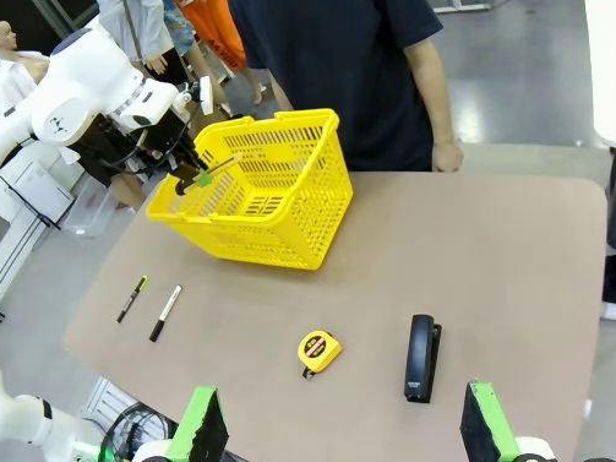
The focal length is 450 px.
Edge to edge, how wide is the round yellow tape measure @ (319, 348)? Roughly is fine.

6 cm

